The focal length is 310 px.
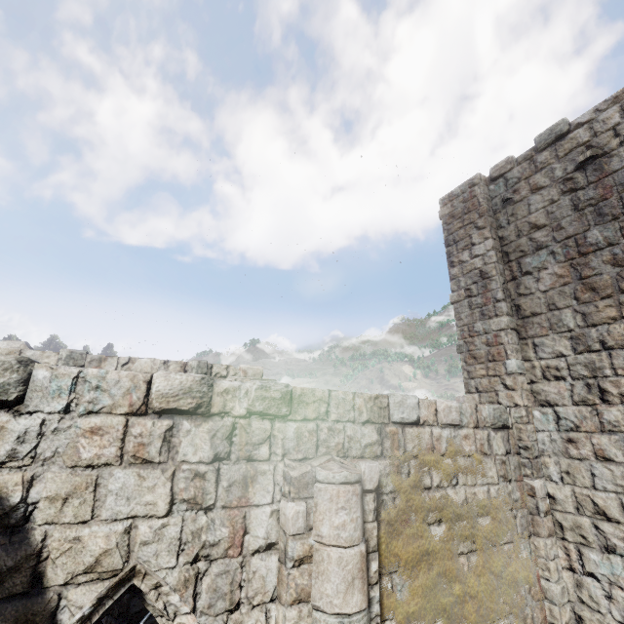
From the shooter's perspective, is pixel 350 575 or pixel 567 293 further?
pixel 567 293

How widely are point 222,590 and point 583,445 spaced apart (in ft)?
21.2

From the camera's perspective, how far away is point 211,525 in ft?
10.9

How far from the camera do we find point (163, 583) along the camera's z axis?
118 inches

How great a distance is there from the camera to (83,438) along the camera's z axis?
300 cm

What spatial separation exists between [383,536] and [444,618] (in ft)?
5.07

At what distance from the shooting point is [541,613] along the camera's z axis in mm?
5477

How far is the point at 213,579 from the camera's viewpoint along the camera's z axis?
322 cm

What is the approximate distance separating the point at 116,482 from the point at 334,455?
101 inches

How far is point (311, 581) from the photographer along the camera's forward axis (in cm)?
347

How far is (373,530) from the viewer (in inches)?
158

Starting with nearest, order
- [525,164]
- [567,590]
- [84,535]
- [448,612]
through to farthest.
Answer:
[84,535], [448,612], [567,590], [525,164]

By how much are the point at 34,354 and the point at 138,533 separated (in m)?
4.93

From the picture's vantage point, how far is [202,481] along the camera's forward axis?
3404 millimetres

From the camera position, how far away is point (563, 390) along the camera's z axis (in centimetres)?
618

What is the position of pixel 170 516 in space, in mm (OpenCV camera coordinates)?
(-1446, 2082, 3180)

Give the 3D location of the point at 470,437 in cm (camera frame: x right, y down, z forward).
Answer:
(292, 231, 575)

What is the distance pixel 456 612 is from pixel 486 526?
53.8 inches

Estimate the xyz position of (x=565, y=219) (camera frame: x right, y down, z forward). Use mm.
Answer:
(5387, -1954, 6617)

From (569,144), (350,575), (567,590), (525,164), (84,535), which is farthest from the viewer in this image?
(525,164)

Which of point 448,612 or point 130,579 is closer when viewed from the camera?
point 130,579

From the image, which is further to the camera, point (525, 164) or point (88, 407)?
point (525, 164)

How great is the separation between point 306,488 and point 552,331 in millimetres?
6044
